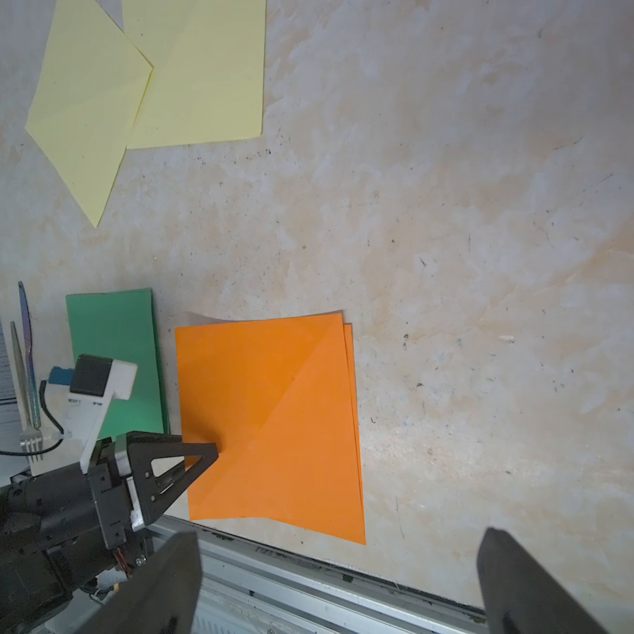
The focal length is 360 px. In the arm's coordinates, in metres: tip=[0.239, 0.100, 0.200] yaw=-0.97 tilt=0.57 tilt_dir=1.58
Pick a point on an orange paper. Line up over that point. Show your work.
Orange paper: pixel (266, 377)
Spot straight below the gripper: (467, 371)
Offset right in the picture ≈ -0.187 m
Offset up in the picture ≈ -0.029 m
Picture right, in the arm's axes = (cos(yaw), sin(yaw)) = (cos(-0.97), sin(-0.97)) = (0.565, -0.825)
Picture up, in the arm's axes = (-sin(yaw), cos(yaw)) = (0.825, 0.565)
Move = offset right × picture right + offset up × picture up = -0.187 × (0.565, -0.825) + (-0.029) × (0.825, 0.565) = (-0.130, 0.138) m
Goal = tip + move = (0.239, 0.100) + (-0.130, 0.138) = (0.109, 0.238) m
Length of the move = √((-0.130)² + 0.138²) = 0.190 m
Lined up before the move (within 0.02 m)? 0.190 ≥ 0.02, so no
